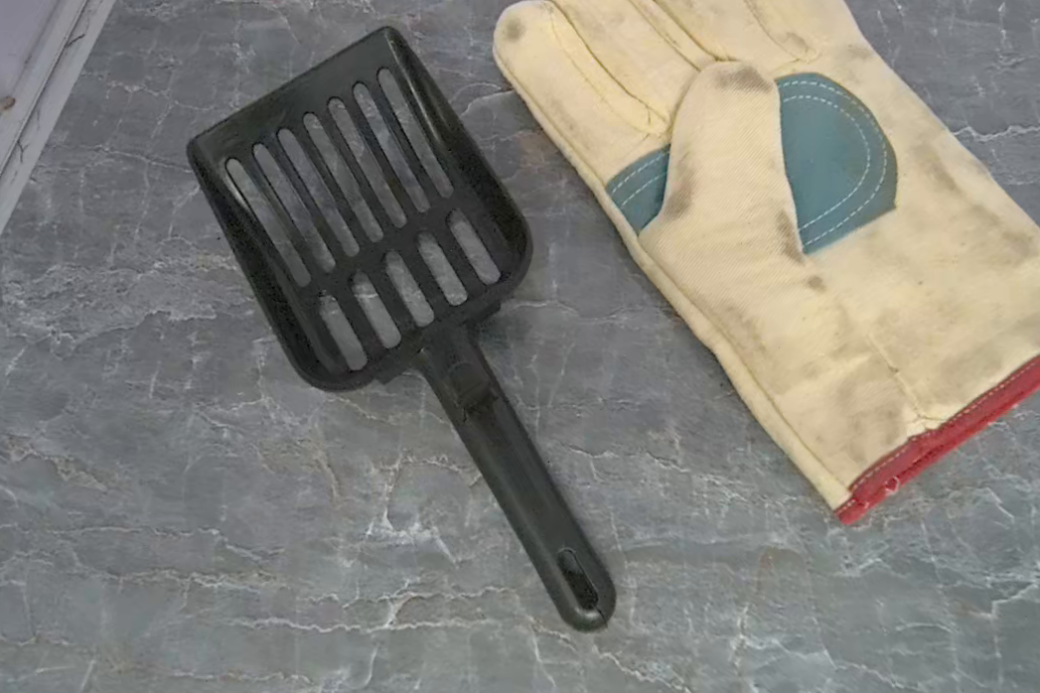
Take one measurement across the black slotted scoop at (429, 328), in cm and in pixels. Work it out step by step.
Actual size: about 22.7 cm
Edge pixels: (285, 83), (604, 624)
Size in the image = sqrt((604 - 285)^2 + (624 - 83)^2) = 628 px
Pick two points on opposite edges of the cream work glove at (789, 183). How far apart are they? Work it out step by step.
Actual size: about 13.6 cm
Edge pixels: (661, 288), (907, 87)
Size in the image = sqrt((907 - 661)^2 + (288 - 87)^2) = 318 px
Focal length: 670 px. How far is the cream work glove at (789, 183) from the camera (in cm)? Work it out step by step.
Depth = focal length * actual size / size in the image = 670 * 13.6 / 318 = 28.7 cm
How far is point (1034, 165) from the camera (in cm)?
27.7
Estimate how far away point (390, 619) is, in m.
0.247
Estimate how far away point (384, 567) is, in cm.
25.1
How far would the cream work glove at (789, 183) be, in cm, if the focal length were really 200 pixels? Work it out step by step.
Depth = focal length * actual size / size in the image = 200 * 13.6 / 318 = 8.6 cm
